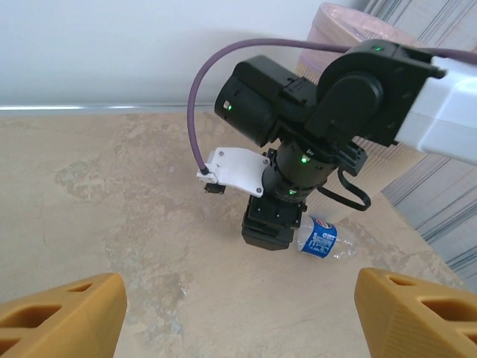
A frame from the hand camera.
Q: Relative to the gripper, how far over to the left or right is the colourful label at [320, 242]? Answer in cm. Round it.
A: 13 cm right.
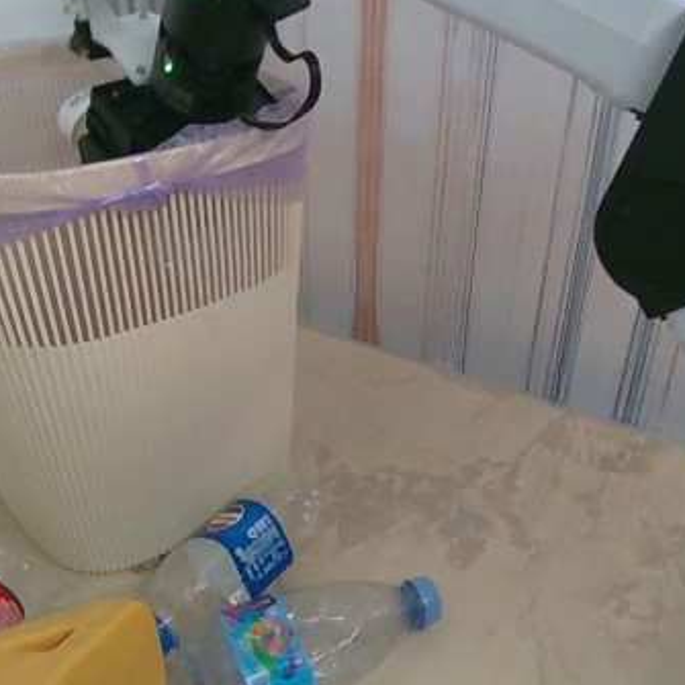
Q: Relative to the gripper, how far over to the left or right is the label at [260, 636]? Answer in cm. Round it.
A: 11 cm left.
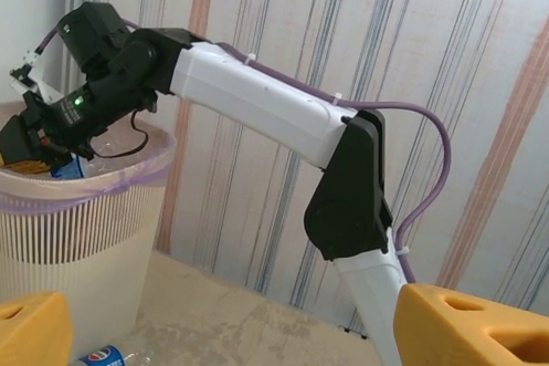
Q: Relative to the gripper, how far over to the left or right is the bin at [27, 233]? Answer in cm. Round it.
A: 21 cm left.
